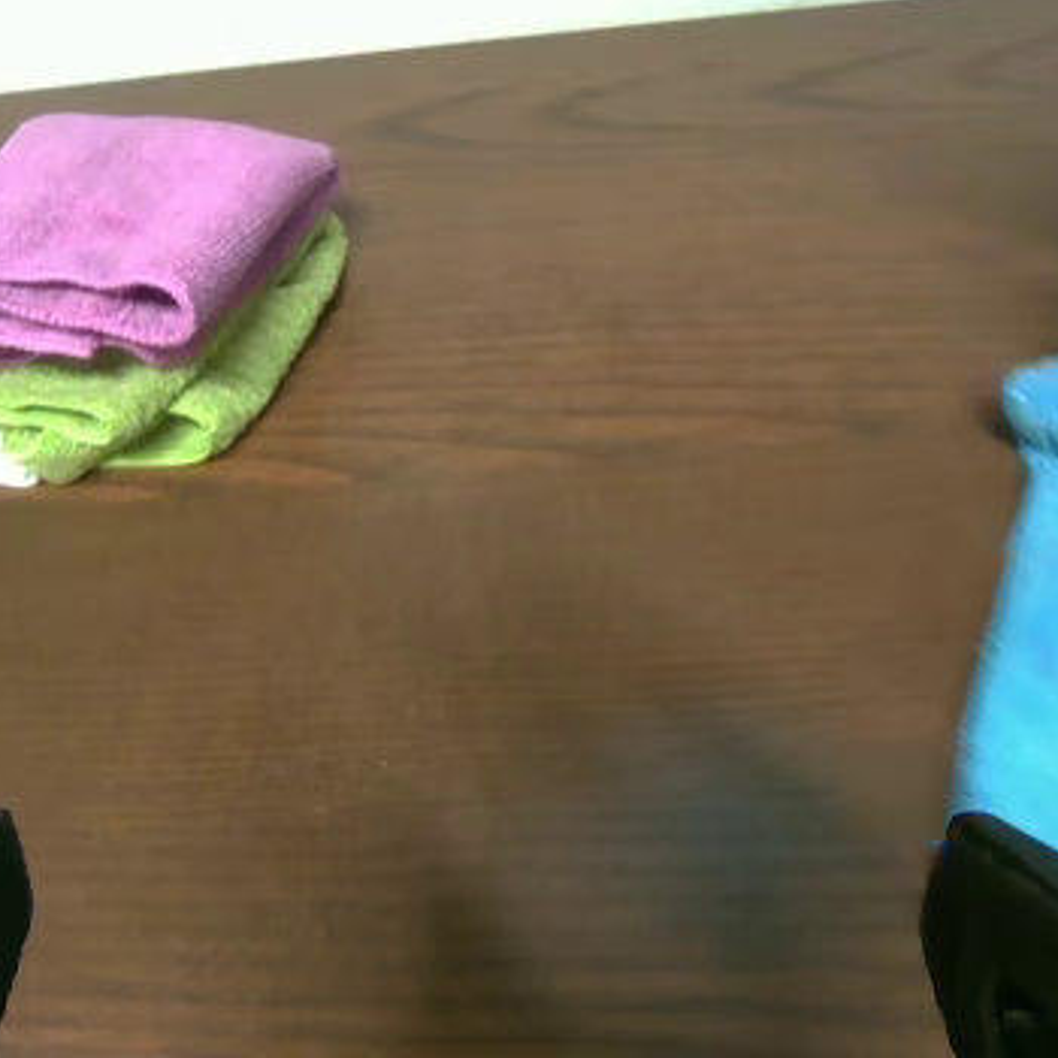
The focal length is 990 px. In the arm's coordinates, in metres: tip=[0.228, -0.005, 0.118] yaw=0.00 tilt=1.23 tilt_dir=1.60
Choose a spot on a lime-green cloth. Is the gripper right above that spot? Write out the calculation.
Lime-green cloth: at (92, 412)
Where the gripper would land: below the picture
Offset right in the picture ≈ -0.124 m
Offset up in the picture ≈ 0.195 m
Picture right, in the arm's axes = (cos(yaw), sin(yaw)) = (cos(0.00), sin(0.00)) = (1.000, 0.000)
Picture up, in the arm's axes = (-sin(yaw), cos(yaw)) = (0.000, 1.000)
Move = offset right × picture right + offset up × picture up = -0.124 × (1.000, 0.000) + 0.195 × (0.000, 1.000) = (-0.124, 0.195) m
New position = tip + move = (0.228, -0.005) + (-0.124, 0.195) = (0.104, 0.190) m
Length of the move = √((-0.124)² + 0.195²) = 0.231 m
Lined up (within 0.02 m)? 0.231 ≥ 0.02, so no
